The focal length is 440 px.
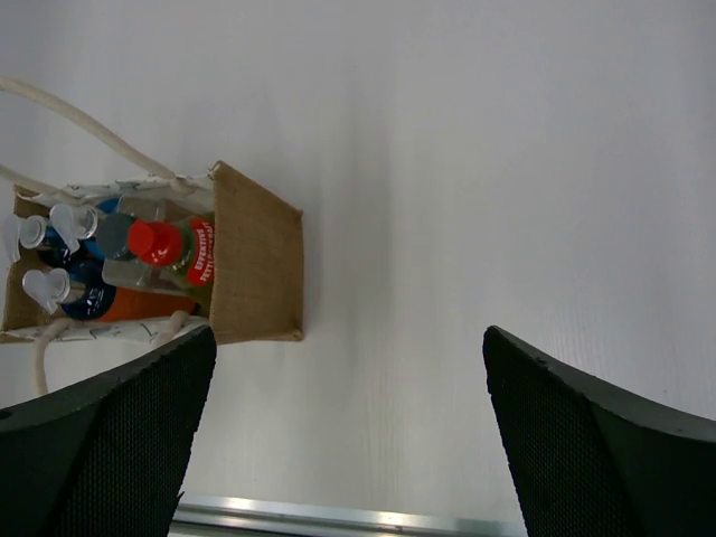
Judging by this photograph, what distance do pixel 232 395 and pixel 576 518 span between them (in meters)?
0.43

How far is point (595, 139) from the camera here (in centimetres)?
41.2

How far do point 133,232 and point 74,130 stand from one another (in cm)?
41.5

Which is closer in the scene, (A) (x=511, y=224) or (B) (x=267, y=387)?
(A) (x=511, y=224)

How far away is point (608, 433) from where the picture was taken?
7.6 cm

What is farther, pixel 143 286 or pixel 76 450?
pixel 143 286

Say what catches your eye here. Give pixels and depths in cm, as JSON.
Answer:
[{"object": "red cap", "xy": [156, 242], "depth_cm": 28.3}, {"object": "bag", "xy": [257, 269], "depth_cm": 38.8}]

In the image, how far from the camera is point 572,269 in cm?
40.2

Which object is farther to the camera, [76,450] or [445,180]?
[445,180]

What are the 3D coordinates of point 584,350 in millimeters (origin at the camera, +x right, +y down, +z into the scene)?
(203, 70, 390)

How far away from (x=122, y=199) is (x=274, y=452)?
11.15 inches

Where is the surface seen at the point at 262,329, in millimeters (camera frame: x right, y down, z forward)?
(-83, 50, 382)

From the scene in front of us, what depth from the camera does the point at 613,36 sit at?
0.42 meters

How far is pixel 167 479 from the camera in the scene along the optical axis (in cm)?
11.1

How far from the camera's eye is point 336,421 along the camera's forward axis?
1.436ft

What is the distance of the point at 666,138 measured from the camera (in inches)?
15.60

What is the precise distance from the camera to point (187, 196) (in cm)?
37.6

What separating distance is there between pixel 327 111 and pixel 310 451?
36.4cm
